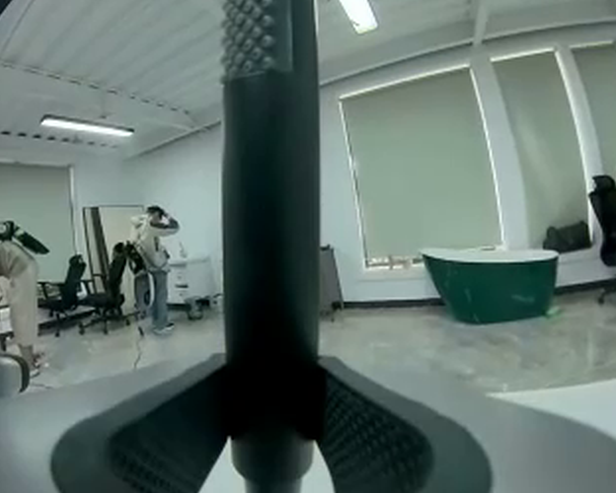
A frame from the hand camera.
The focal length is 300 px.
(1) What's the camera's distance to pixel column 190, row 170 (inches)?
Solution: 178.4 in
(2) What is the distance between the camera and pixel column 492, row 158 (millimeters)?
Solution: 3111 mm
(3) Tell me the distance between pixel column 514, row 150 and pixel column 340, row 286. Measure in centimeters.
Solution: 268.1 cm
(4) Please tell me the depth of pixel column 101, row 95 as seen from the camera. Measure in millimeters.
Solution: 2749 mm
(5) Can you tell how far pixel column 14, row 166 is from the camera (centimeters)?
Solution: 336.2 cm
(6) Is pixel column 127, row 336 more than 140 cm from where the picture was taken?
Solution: yes
